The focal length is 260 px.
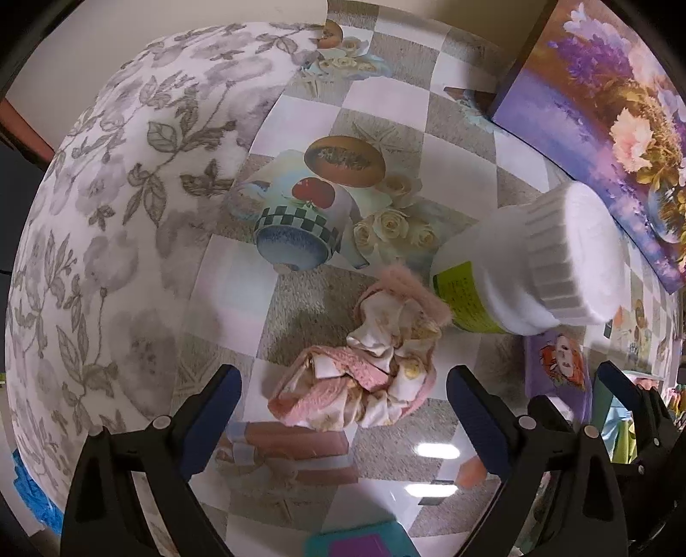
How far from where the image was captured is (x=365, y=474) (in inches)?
5.37

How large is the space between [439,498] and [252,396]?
150 millimetres

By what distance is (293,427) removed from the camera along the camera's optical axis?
137 millimetres

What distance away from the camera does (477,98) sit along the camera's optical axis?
0.590ft

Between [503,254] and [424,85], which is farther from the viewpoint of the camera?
[424,85]

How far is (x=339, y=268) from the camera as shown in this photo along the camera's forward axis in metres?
0.149

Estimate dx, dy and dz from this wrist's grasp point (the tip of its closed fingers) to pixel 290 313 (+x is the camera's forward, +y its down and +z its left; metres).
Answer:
(0.013, -0.024, 0.028)

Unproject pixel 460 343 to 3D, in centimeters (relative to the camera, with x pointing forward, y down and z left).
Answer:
(15.1, 3.1, -7.4)

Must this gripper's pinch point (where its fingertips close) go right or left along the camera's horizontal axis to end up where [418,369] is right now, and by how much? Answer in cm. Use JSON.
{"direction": "right", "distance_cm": 3.6}

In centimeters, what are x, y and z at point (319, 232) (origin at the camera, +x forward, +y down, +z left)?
(15.0, -3.6, 1.3)

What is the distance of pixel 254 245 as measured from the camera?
0.146m

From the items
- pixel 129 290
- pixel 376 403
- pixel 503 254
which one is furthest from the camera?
pixel 129 290

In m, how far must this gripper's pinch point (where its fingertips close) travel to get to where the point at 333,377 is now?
0.013

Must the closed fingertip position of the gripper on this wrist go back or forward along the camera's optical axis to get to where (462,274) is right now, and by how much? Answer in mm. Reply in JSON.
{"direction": "back", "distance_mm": 24}

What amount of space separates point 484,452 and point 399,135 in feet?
0.642

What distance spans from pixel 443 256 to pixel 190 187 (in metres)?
0.166

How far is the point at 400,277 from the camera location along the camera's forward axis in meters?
0.123

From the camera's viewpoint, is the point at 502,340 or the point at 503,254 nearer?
the point at 503,254

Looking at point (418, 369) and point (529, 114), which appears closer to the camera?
point (418, 369)

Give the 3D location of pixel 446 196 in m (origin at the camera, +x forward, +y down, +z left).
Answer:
(0.161, -0.067, -0.072)

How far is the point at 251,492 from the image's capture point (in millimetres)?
128

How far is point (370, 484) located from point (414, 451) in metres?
0.036

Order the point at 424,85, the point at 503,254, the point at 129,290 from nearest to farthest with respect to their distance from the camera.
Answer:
the point at 503,254
the point at 129,290
the point at 424,85

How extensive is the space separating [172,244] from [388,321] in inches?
5.46

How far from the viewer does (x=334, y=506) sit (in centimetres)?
13.2

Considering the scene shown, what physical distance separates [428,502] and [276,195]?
0.234 metres

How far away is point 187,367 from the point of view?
0.440 feet
